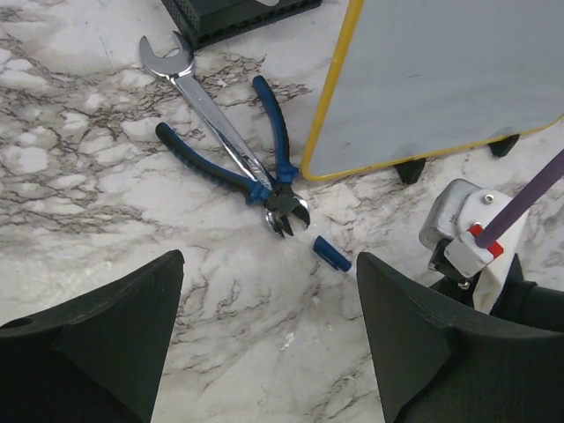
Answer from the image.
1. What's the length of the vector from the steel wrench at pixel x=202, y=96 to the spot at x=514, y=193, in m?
About 0.377 m.
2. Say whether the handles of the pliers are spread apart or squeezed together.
The handles are spread apart.
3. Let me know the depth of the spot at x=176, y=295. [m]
About 0.139 m.
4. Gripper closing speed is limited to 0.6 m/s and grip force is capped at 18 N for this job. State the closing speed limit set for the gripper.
The closing speed limit is 0.6 m/s.
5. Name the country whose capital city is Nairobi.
Kenya
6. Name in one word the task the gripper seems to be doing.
Grasping
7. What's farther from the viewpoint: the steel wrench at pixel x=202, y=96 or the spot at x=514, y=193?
The spot at x=514, y=193.
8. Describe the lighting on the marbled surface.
The surface is lit fairly evenly, with soft shadows.
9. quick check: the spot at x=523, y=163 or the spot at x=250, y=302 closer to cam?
The spot at x=250, y=302.
